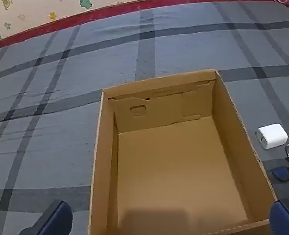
What's the straight distance from the bed at pixel (19,105) over to the white charger block at pixel (271,136) (centimetres)? Number only.
69.9
what depth is the bed at pixel (19,105) at
Report lengths in centimetres. Number only.
67.9
Looking at this photo, what's the depth of the white charger block at pixel (271,136) (centimetres)? Number only.
40.3
I need to know if the point at (40,116) is closer than 150cm to the camera. Write 1 for yes and 0 for no.
1
From the camera, how far is the point at (228,76) (centimetres)? Number only.
58.8
Of the point at (205,187) and the point at (239,9), which has the smaller depth?
point at (205,187)
The point at (244,73) and the point at (179,58): which is further from the camera?
point at (179,58)
